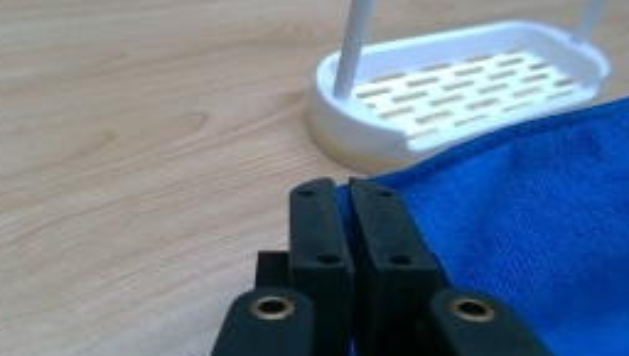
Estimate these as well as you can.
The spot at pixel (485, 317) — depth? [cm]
approximately 7.0 centimetres
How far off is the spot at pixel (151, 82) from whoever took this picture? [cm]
approximately 25.6 centimetres
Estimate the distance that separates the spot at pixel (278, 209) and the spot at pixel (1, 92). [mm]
approximately 139 millimetres
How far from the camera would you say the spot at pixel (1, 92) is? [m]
approximately 0.232 metres
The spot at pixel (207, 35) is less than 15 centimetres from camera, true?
nope
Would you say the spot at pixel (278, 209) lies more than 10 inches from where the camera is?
nope
